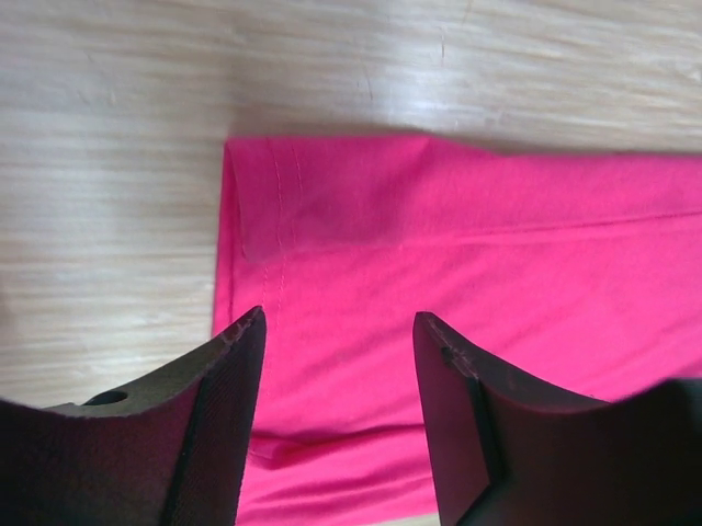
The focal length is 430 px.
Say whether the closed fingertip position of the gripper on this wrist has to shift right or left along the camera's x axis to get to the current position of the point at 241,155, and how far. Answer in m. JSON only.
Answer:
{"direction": "left", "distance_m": 0.032}

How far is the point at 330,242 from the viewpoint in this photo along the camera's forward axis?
160mm

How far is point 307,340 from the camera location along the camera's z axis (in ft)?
0.653

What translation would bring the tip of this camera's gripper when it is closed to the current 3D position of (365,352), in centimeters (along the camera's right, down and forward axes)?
(1.0, 2.5, 6.3)

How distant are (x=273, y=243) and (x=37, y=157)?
0.251ft

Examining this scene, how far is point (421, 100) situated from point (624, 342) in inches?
8.31

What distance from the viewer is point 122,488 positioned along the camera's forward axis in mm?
57

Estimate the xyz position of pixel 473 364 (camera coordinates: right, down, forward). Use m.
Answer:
(0.027, 0.022, 0.095)

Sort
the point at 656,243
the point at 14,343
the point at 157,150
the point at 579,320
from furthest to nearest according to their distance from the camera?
the point at 579,320 → the point at 656,243 → the point at 14,343 → the point at 157,150

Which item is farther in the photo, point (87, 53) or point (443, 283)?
point (443, 283)

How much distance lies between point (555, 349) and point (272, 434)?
0.549 ft

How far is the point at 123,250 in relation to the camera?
156 mm

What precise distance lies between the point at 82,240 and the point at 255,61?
3.39 inches

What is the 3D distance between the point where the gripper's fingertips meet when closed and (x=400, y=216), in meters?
0.045

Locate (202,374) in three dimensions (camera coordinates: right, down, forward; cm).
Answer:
(-3.1, 2.3, 9.0)

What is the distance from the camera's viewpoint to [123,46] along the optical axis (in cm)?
12.1

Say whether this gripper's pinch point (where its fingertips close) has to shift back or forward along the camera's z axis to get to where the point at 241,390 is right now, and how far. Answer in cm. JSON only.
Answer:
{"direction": "back", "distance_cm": 3.5}

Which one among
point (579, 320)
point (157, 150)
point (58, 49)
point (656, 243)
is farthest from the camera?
point (579, 320)

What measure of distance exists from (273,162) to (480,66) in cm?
7.9

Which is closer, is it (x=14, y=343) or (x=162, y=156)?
(x=162, y=156)

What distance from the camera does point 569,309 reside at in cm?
23.1

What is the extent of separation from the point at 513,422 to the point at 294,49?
0.394ft

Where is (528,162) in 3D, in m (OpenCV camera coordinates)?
(0.068, -0.040, 0.166)

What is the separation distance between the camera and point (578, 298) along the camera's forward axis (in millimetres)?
228

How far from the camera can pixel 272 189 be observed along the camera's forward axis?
0.470 feet

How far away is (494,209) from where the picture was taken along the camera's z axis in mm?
172
